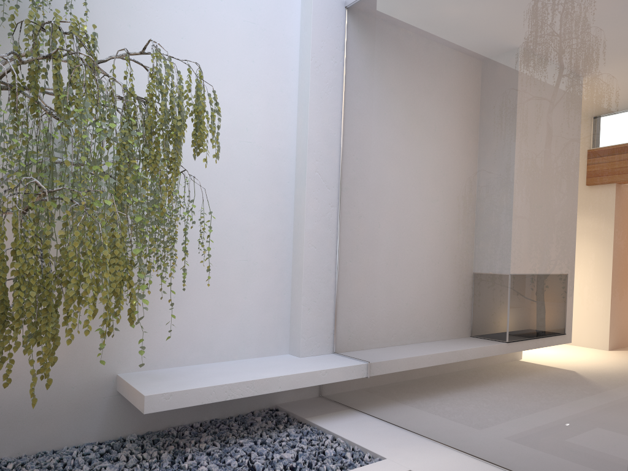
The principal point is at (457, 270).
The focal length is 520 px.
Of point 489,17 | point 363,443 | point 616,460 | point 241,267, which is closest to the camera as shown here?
point 616,460

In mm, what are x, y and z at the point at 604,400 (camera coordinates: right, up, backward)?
(696, -611, -2429)

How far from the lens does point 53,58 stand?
2.02 m

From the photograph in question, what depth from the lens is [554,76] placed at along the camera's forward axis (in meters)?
2.67

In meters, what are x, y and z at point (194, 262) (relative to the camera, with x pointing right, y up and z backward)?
(-1.85, 0.05, -3.60)

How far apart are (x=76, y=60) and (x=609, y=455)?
2.92m

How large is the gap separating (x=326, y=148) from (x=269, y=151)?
0.43m

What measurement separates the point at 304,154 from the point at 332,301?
118cm

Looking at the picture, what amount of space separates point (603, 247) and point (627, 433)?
0.86 metres

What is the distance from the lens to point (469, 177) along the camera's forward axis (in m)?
3.10

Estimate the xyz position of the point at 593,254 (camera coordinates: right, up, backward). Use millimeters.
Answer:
(647, 78, -2482)

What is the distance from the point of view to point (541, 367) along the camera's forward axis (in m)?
2.69

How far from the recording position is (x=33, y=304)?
6.33ft

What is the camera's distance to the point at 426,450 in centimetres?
314

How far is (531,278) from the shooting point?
9.03ft

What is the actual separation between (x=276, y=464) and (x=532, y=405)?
1489 mm

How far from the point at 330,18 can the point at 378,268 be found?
204 centimetres

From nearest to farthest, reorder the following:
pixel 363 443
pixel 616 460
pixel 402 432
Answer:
pixel 616 460, pixel 363 443, pixel 402 432

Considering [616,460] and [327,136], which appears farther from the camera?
[327,136]

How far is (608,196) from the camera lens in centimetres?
243

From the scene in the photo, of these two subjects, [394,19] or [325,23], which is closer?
[394,19]

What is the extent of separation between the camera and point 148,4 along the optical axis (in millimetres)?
3341

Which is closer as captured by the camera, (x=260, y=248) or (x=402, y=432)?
(x=402, y=432)
